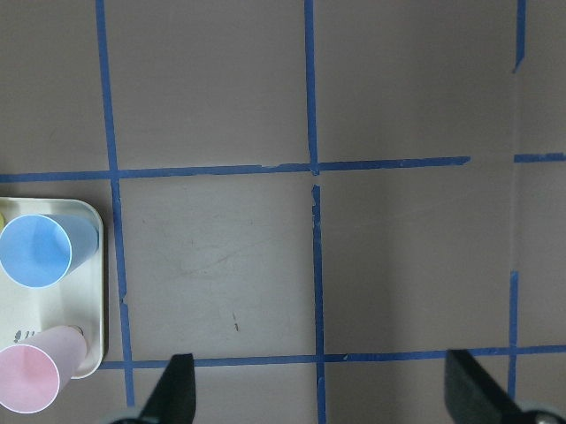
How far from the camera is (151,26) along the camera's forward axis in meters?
0.48

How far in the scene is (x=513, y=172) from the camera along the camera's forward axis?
19.39 inches

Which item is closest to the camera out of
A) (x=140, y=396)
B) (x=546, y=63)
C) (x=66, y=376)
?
(x=66, y=376)

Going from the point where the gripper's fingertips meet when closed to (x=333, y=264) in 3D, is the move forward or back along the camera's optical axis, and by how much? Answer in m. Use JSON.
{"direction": "forward", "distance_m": 0.344}

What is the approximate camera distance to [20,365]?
46.5 cm

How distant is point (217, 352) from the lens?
517 millimetres

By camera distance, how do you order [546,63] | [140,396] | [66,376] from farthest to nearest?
[140,396]
[546,63]
[66,376]

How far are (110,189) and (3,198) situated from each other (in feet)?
0.41

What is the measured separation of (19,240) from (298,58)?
0.37 metres

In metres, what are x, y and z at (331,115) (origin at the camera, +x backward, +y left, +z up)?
(-0.486, -0.054, 0.117)

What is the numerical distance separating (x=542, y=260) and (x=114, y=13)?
59.1 centimetres

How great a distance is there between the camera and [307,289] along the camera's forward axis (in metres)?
0.51

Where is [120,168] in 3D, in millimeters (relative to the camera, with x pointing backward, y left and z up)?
(-493, 198, 55)

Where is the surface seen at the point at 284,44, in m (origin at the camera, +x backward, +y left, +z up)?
(-0.478, 0.001, 0.197)

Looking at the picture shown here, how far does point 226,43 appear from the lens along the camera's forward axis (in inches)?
18.81

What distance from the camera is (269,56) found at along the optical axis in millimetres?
479

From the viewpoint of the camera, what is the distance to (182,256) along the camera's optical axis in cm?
50.4

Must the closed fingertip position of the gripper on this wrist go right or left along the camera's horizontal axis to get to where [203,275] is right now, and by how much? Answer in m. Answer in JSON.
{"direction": "left", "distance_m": 0.113}

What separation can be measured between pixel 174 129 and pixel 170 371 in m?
0.40

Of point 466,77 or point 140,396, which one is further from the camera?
point 140,396

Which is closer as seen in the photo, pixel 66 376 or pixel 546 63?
pixel 66 376

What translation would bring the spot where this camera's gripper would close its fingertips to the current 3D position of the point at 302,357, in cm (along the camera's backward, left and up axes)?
(-35.6, -0.8, -12.4)

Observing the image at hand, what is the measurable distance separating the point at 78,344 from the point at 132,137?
10.07 inches

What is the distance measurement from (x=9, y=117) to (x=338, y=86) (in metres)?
0.39

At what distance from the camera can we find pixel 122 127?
0.49 metres

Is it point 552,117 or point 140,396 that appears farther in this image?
point 140,396

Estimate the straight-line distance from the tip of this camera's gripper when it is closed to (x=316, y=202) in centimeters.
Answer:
34.5
